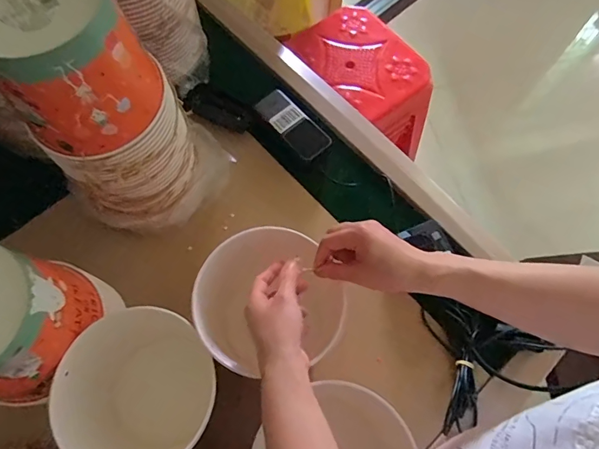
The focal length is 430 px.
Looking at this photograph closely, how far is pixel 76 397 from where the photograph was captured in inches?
16.29

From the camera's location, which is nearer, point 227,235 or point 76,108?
point 76,108

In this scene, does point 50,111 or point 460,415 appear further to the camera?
point 460,415

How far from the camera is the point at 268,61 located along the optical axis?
738 millimetres

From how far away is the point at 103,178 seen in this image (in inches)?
19.74

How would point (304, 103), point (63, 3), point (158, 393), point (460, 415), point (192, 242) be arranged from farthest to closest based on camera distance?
point (304, 103) > point (192, 242) > point (460, 415) > point (158, 393) > point (63, 3)

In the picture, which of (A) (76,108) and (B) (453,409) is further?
(B) (453,409)

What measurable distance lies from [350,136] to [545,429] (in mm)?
482

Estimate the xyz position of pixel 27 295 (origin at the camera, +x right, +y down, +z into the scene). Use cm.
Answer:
(-24.7, 6.5, 39.0)

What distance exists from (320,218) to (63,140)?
34.4cm

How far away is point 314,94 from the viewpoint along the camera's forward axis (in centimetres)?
71.8

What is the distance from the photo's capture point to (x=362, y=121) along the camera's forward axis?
698 mm

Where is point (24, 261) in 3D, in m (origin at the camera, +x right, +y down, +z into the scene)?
(-0.259, 0.035, 0.405)

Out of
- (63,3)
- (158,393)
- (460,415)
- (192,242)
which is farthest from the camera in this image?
(192,242)

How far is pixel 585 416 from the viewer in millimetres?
280

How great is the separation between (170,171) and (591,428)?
1.632 ft

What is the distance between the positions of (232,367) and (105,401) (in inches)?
5.08

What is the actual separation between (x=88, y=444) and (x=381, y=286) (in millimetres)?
319

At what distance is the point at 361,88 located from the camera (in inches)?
36.04

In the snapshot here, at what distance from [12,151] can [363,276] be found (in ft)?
1.834

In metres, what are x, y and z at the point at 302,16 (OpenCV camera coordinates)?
(0.008, -0.557, 1.149)

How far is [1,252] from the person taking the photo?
1.321ft

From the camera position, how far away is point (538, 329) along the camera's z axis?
1.341 feet
